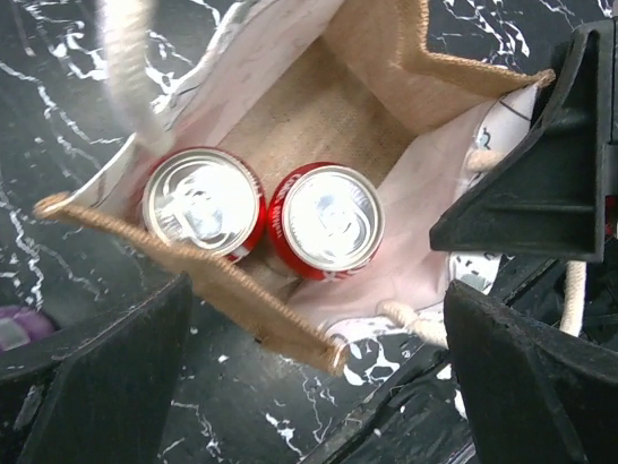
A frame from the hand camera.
Question: Could you estimate how far the spot at pixel x=225, y=53 is from the camera?
A) 14.2 centimetres
B) 20.6 centimetres
Answer: B)

Question: If I'm looking through this camera, how far away is the spot at pixel x=475, y=383?
A) 11.5 centimetres
B) 6.0 centimetres
Answer: A)

Question: distance from camera to the spot at pixel x=342, y=70?
A) 35.0 centimetres
B) 21.8 centimetres
Answer: A)

Question: How much farther from the viewer is the spot at pixel x=250, y=337 than the spot at pixel x=595, y=354?
A) 11.3 centimetres
B) 24.5 centimetres
Answer: B)

Question: Report the point-to-point distance between the spot at pixel x=475, y=383 and the spot at pixel x=225, y=53.
A) 30.0 centimetres
B) 17.3 centimetres
Answer: B)

